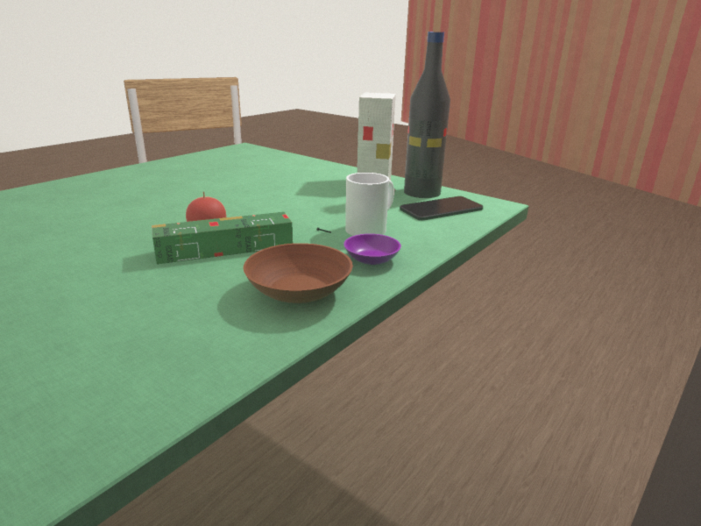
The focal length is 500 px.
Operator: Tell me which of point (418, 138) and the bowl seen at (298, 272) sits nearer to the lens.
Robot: the bowl seen at (298, 272)
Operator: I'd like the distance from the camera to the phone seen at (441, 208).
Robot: 91.6 cm
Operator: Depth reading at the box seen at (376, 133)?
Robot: 98.9 cm
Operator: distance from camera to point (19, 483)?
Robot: 36.3 cm
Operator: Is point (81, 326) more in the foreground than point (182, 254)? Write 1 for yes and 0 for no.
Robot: 1
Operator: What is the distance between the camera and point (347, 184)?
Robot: 78.7 cm
